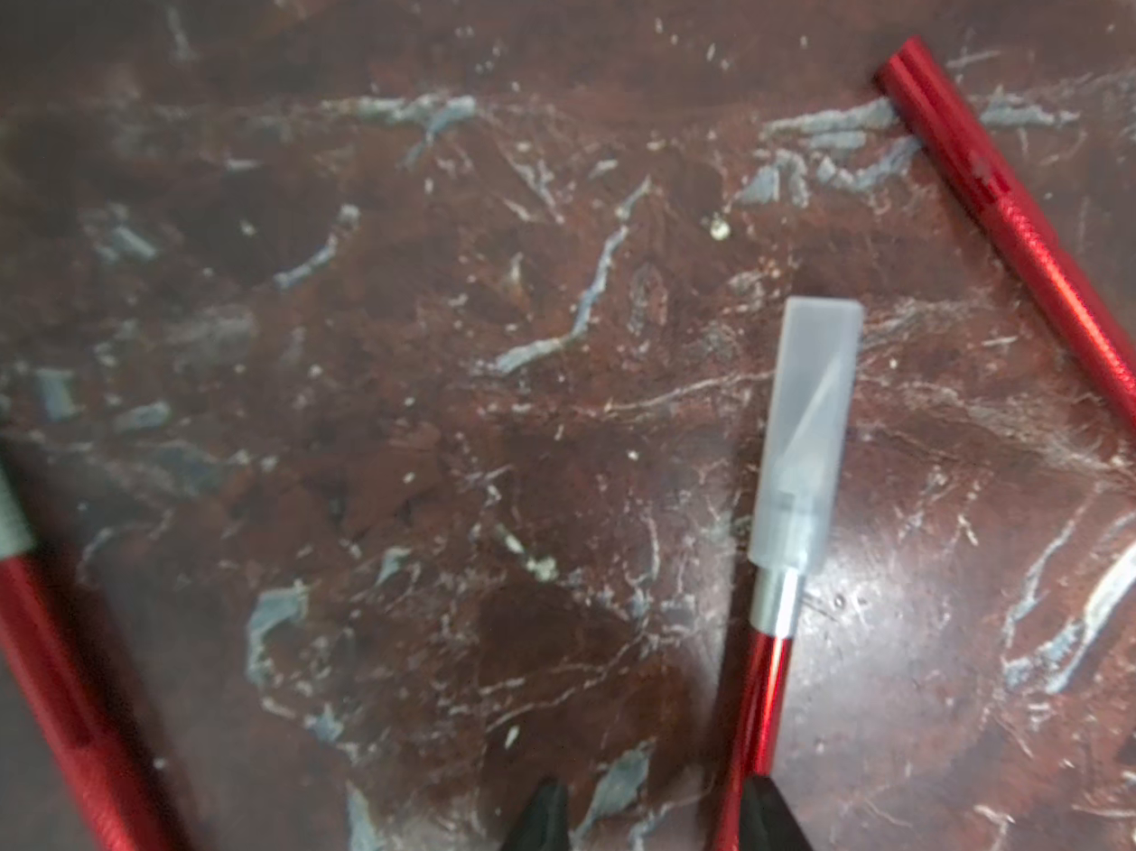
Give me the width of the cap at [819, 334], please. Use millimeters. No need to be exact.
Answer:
13
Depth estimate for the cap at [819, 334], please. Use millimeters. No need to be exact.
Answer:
100
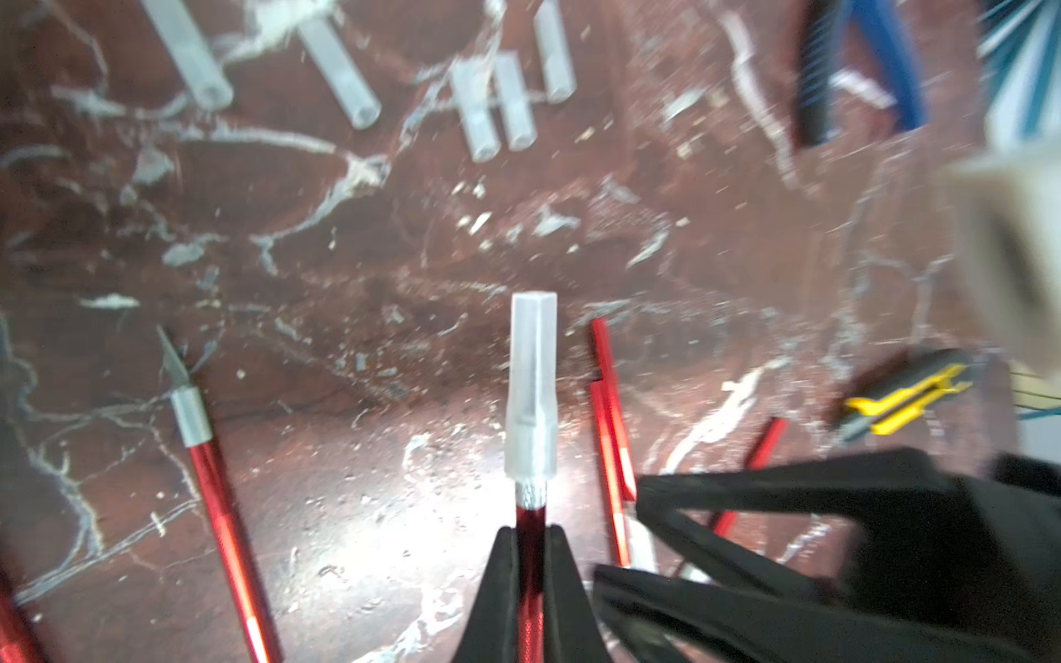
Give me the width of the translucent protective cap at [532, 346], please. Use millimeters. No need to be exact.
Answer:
11
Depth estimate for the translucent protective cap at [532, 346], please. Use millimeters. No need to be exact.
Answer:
83
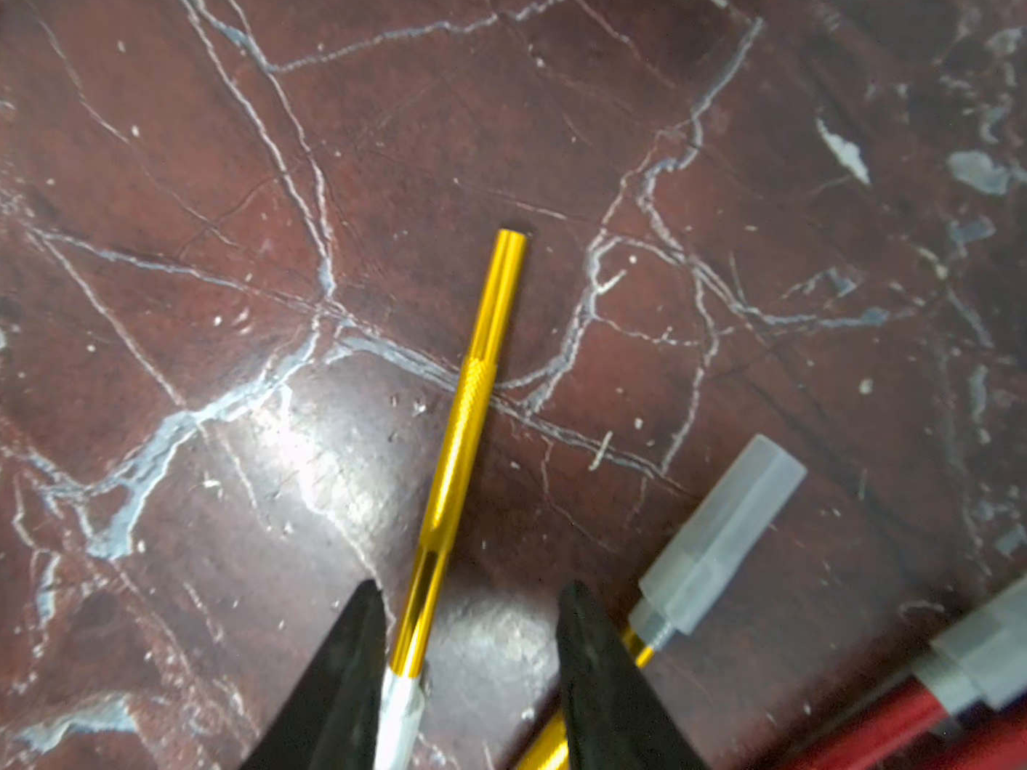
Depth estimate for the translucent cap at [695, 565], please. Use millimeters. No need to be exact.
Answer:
100
